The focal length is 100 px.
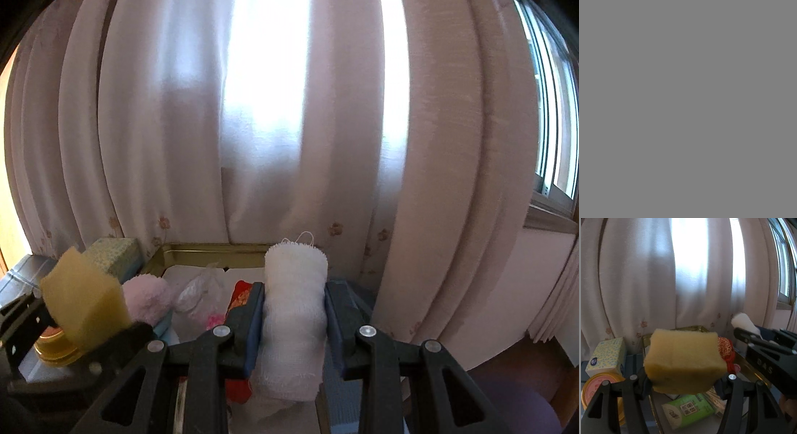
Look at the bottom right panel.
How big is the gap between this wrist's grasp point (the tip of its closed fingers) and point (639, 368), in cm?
16.1

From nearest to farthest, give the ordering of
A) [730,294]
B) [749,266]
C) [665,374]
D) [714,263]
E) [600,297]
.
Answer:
[665,374], [600,297], [749,266], [714,263], [730,294]

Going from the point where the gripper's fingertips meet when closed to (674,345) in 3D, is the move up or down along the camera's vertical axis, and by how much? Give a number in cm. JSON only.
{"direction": "up", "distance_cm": 2.8}

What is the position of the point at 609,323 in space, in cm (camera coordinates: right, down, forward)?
(-22.4, -0.9, 22.6)

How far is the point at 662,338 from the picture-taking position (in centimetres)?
7.8

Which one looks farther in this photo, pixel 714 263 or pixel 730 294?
pixel 730 294

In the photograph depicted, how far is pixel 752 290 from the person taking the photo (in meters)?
0.223

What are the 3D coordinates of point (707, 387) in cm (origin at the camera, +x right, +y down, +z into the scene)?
(1.7, 5.1, 7.5)

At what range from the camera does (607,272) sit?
0.528ft

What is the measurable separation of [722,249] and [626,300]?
0.975 ft

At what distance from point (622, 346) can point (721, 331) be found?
1.095ft

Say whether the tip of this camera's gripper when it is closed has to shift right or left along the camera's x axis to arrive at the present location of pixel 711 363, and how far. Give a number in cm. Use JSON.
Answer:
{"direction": "right", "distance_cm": 2.3}

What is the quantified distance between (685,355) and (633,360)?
9.72 inches

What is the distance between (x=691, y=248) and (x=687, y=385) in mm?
295

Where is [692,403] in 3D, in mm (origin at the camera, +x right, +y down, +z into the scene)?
(7, 113, 118)

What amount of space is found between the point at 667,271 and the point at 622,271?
0.111 metres

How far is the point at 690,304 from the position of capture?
287 millimetres

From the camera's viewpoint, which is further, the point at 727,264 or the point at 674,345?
the point at 727,264

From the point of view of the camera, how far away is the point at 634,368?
21.8cm

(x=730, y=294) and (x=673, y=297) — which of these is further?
(x=730, y=294)

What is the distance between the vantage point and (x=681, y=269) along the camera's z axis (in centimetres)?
23.3

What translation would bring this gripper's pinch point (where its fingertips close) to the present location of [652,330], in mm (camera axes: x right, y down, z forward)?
(-96, -29, 148)

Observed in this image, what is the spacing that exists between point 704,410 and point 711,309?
0.268m

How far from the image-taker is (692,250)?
22.0 centimetres

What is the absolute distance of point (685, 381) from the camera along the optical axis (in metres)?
0.067

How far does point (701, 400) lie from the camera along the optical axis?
0.123 meters

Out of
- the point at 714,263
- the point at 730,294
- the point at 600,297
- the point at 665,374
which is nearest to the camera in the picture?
the point at 665,374
